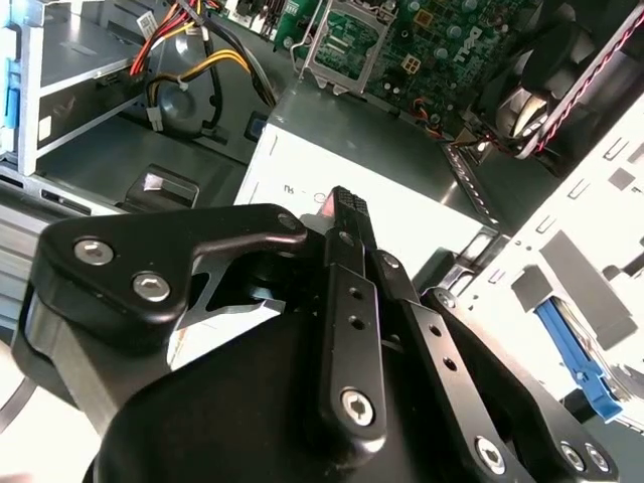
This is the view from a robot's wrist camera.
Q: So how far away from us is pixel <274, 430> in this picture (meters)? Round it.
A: 0.06 m.
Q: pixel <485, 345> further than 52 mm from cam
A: Yes.
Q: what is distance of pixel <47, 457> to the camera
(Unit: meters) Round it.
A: 0.40 m.
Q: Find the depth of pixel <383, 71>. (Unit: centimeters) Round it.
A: 30 cm.
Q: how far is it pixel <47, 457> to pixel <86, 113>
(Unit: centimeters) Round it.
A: 36 cm.
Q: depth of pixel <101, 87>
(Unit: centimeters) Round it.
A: 25 cm.
